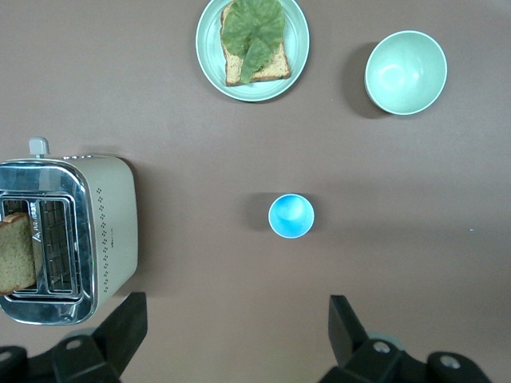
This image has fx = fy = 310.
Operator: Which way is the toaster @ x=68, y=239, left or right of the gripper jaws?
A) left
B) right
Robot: A) left
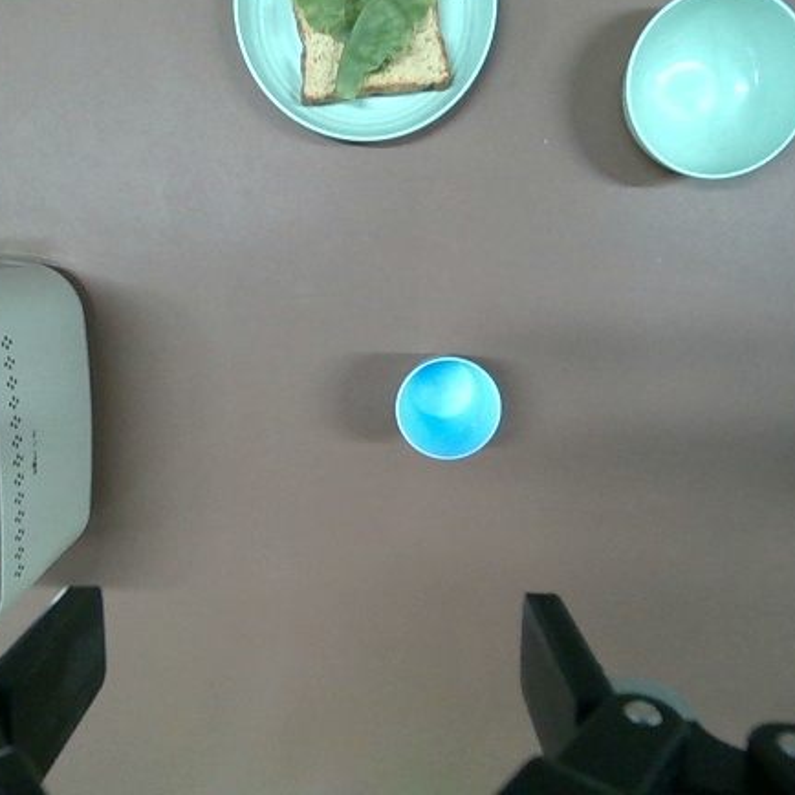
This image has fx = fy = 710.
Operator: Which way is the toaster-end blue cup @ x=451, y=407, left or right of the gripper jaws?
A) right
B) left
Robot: A) right
